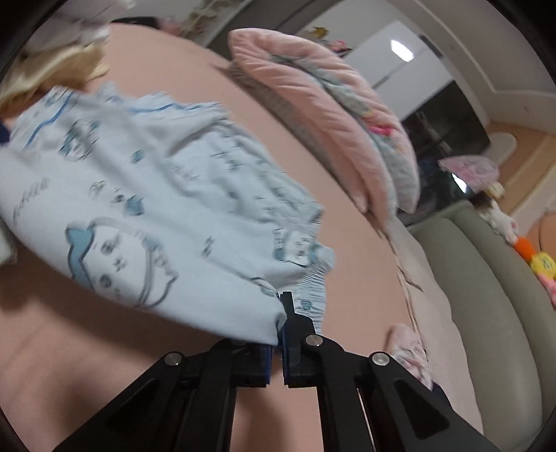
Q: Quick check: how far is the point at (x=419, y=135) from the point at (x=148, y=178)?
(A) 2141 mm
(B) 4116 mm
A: A
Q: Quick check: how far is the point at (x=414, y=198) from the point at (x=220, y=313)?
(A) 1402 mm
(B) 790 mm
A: B
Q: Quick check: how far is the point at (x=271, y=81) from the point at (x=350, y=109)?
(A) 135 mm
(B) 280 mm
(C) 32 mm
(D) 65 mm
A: B
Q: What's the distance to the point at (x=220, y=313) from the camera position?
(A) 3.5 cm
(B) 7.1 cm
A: B
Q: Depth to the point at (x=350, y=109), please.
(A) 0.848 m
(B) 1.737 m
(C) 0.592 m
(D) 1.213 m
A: C
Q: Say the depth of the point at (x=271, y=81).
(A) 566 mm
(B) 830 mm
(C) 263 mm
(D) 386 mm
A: A
